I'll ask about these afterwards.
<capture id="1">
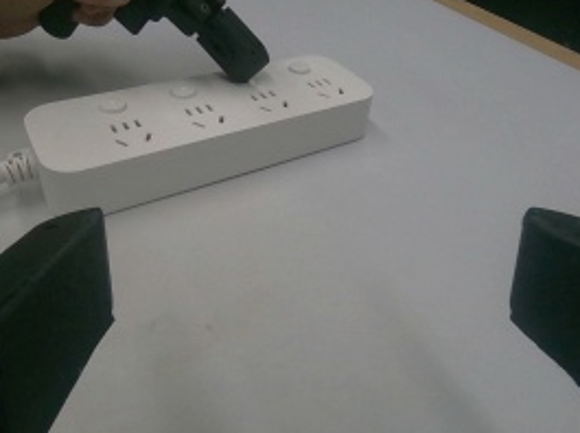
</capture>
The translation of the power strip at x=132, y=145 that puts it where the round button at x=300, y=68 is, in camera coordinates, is 90 mm right, 60 mm up and 81 mm forward.
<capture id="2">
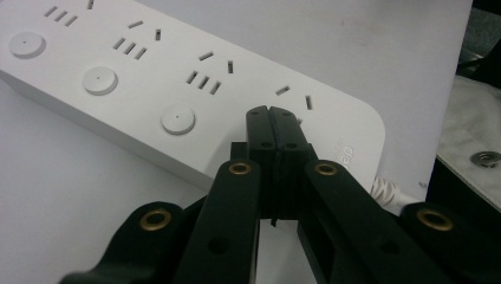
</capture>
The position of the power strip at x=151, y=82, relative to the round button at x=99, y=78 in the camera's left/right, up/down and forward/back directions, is 23 mm right, 1 mm down and 3 mm forward.
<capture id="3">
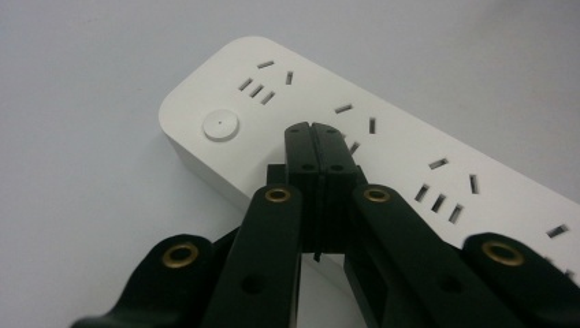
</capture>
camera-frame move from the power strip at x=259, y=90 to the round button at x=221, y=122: 14 mm left, 16 mm down and 11 mm back
